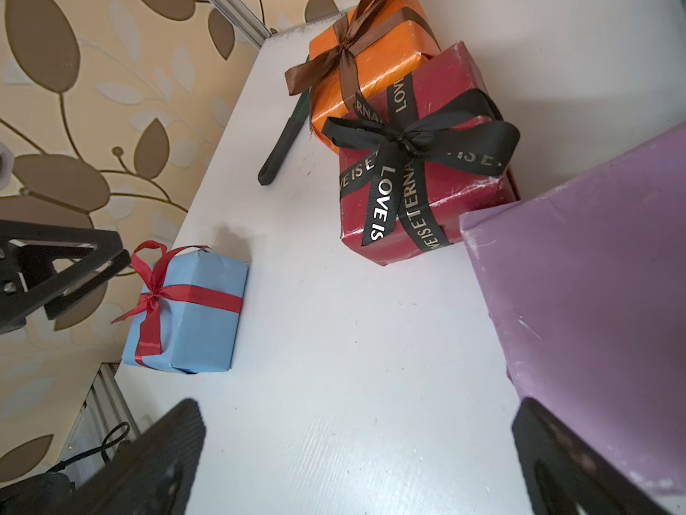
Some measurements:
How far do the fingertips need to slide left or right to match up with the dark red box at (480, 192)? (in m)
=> 0.084 m to the right
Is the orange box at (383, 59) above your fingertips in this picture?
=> yes
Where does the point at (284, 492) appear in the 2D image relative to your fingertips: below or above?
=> below
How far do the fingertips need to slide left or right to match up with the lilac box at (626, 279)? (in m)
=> 0.128 m to the right
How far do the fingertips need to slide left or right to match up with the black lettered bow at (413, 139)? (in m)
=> 0.045 m to the right
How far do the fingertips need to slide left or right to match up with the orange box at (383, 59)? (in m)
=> 0.026 m to the right
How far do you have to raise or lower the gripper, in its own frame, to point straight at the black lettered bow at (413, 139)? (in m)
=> 0.042 m up
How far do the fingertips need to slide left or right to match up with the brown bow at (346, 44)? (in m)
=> 0.011 m to the left
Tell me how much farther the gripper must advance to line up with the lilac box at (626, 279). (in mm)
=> 64 mm
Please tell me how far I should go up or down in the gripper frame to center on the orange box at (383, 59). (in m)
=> 0.095 m up
